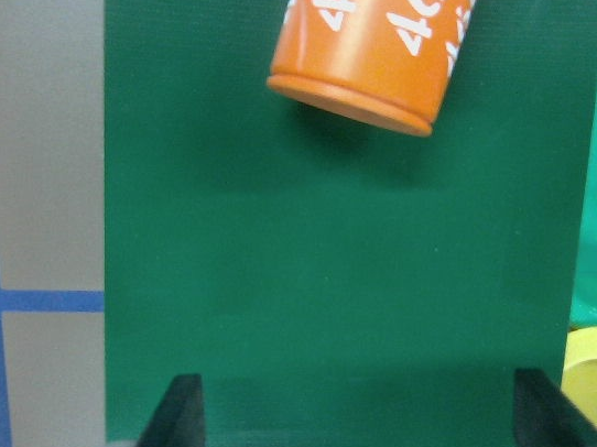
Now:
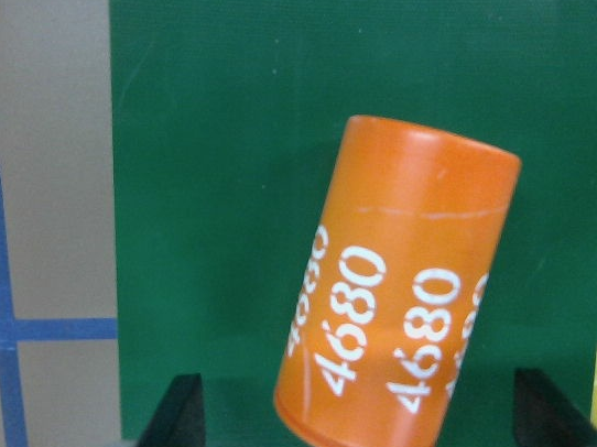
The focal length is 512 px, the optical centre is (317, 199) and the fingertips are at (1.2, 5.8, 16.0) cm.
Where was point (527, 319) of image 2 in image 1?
[501, 300]
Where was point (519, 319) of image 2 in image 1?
[494, 300]
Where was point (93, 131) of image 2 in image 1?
[84, 104]
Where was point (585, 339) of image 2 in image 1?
[556, 323]
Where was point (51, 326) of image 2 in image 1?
[36, 297]
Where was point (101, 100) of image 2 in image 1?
[94, 74]
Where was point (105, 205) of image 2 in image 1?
[94, 179]
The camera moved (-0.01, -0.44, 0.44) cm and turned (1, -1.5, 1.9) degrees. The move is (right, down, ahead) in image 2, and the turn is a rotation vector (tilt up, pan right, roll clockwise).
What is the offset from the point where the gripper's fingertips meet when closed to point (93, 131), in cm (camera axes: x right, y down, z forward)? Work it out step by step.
Same point in image 1: (84, 104)
Lens distortion: small
Corrected for the turn = (84, 104) rotated by (-1, 1.5, -1.9) degrees = (98, 122)
Shift in y = 122 - 131 = -9 px, too small to triangulate
Depth by eye ≈ 21.8 cm
Right of the camera = (x - centre x) · depth / focal length = (93 - 317) · 21.8 / 512 = -9.5 cm
Down from the camera = (y - centre y) · depth / focal length = (131 - 199) · 21.8 / 512 = -2.9 cm
From the fingertips = (right, down, depth) - fingertips = (-9.5, -2.9, 21.8) - (1.2, 5.8, 16.0) = (-10.7, -8.7, 5.8) cm
Is that point where the fingertips would close? no
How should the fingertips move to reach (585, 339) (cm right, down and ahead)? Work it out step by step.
Same point in image 1: (556, 323)
Lens distortion: small, but the point shifts too little to triangulate reliably
Depth by eye ≈ 15.9 cm
Right of the camera = (x - centre x) · depth / focal length = (585 - 317) · 15.9 / 512 = 8.3 cm
Down from the camera = (y - centre y) · depth / focal length = (339 - 199) · 15.9 / 512 = 4.3 cm
From the fingertips = (right, down, depth) - fingertips = (8.3, 4.3, 15.9) - (1.2, 5.8, 16.0) = (7.1, -1.5, -0.1) cm
Is that point where the fingertips would close? no
